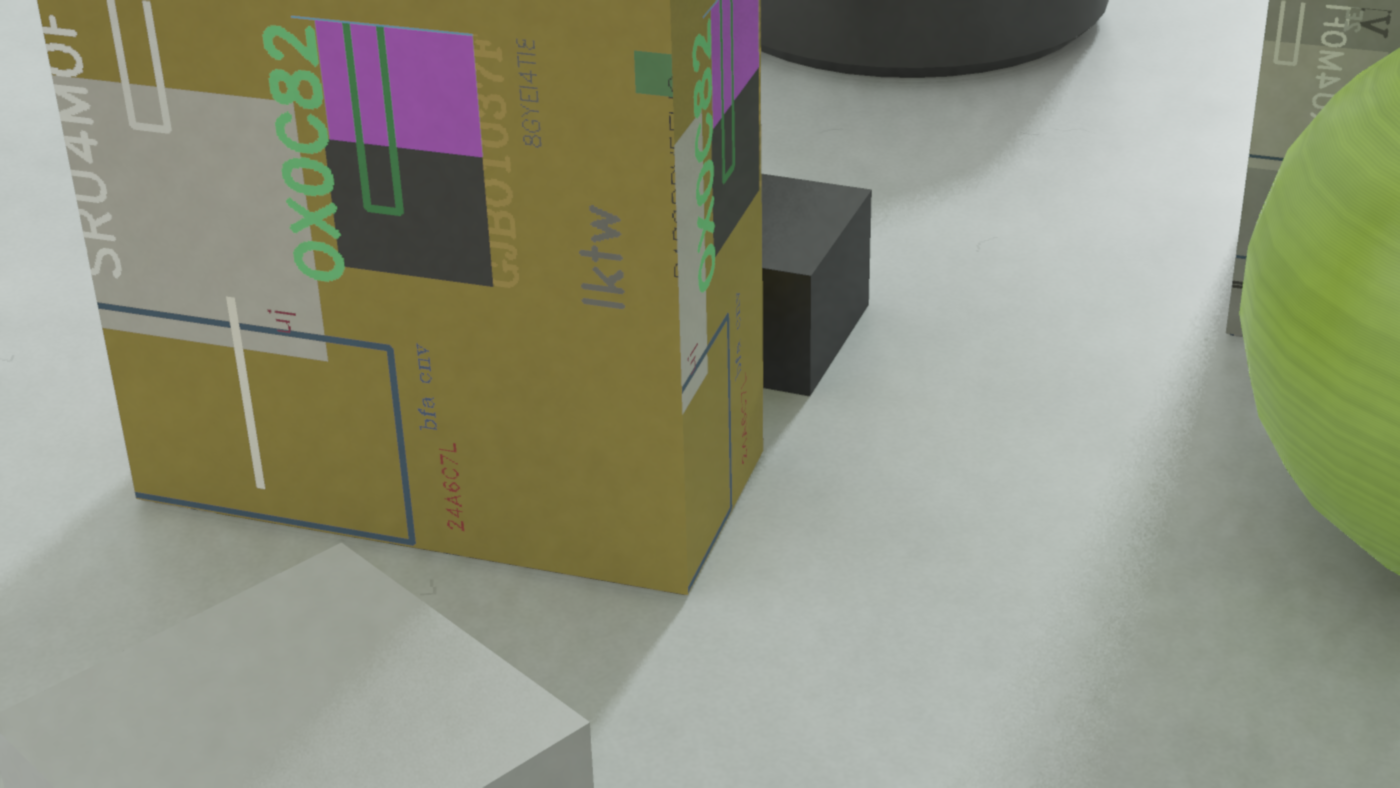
**How far back from the lens is the point at (694, 60)?
A) 25.4 centimetres
B) 16.3 centimetres**
A) 25.4 centimetres

**How far back from the lens is the point at (248, 115)?
A) 37.9 centimetres
B) 26.8 centimetres**
B) 26.8 centimetres

**How far back from the lens is the point at (1260, 658)?
A) 15.9 centimetres
B) 27.4 centimetres
C) 9.3 centimetres**
B) 27.4 centimetres

**How far back from the lens is the point at (368, 673)?
A) 10.1 centimetres
B) 20.8 centimetres**
B) 20.8 centimetres

**How far back from the lens is the point at (135, 398)?
A) 293.8 centimetres
B) 30.0 centimetres
C) 64.1 centimetres
D) 137.2 centimetres**
B) 30.0 centimetres

**How far back from the lens is the point at (909, 154)?
A) 4.9 centimetres
B) 20.2 centimetres
C) 41.0 centimetres
D) 10.0 centimetres**
C) 41.0 centimetres

